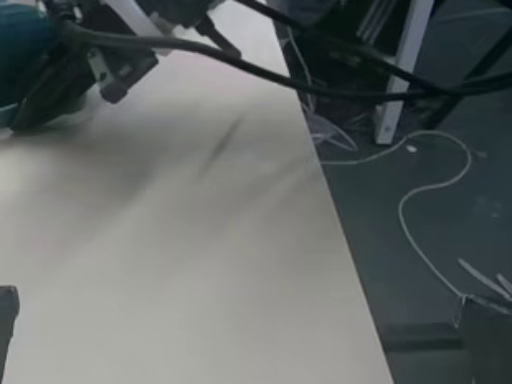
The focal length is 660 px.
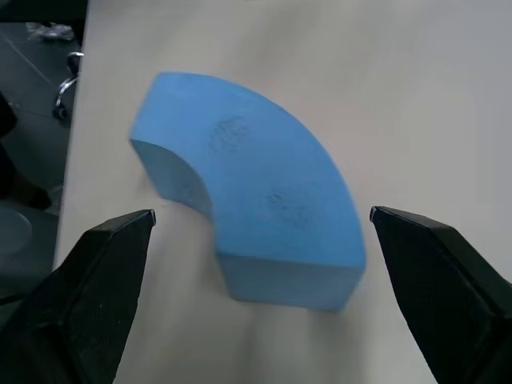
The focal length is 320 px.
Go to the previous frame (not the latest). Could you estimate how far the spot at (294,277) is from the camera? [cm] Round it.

about 34 cm

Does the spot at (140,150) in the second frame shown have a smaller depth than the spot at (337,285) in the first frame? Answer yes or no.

yes

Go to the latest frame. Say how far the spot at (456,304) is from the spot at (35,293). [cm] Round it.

about 8 cm

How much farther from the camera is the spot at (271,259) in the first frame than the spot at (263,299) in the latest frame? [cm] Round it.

23 cm

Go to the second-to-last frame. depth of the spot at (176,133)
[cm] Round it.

about 44 cm

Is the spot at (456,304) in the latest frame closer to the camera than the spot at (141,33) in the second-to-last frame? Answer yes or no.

yes

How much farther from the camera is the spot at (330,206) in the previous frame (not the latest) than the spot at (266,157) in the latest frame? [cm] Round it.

28 cm

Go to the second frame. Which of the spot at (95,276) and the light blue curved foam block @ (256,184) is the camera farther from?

the light blue curved foam block @ (256,184)

